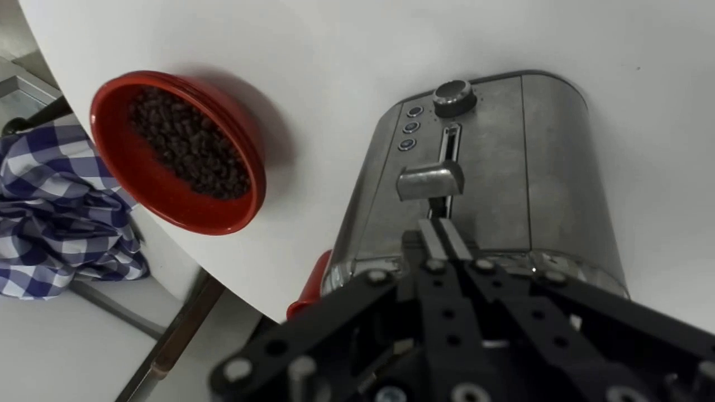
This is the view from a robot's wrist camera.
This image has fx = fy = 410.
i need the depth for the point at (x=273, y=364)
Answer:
approximately 88 mm
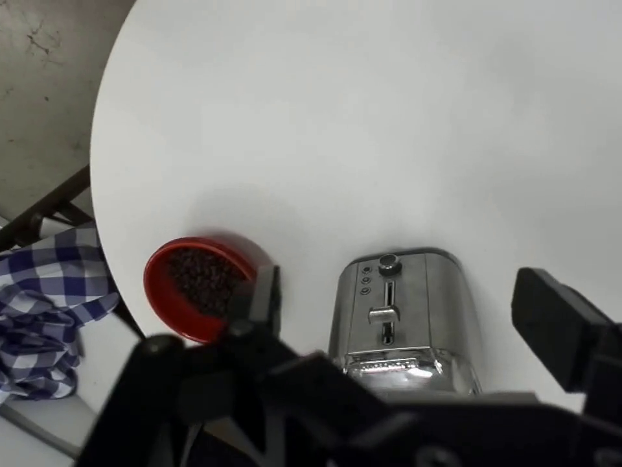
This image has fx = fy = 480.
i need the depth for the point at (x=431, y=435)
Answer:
approximately 78 mm
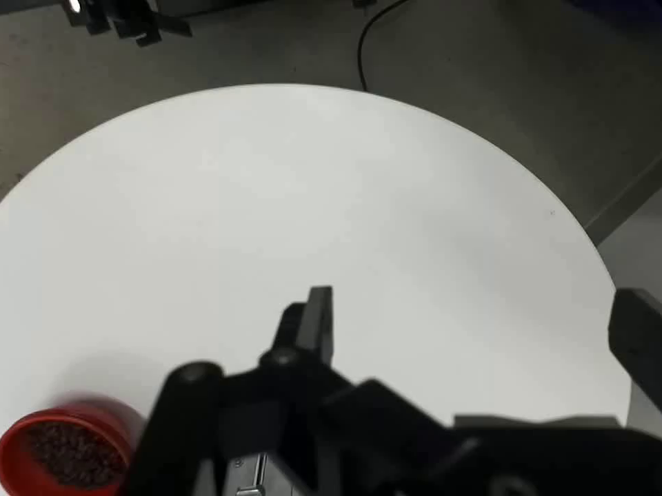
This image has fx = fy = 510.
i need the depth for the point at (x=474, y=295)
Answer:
approximately 608 mm
